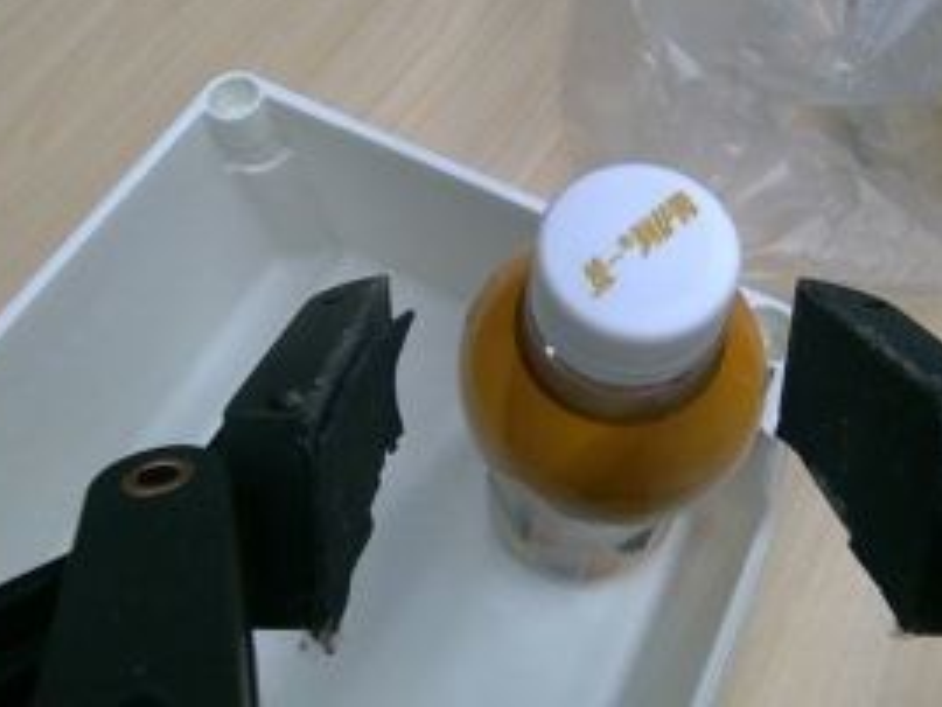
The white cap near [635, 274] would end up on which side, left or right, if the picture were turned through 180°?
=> left
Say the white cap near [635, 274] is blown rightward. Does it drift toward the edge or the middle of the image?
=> the edge
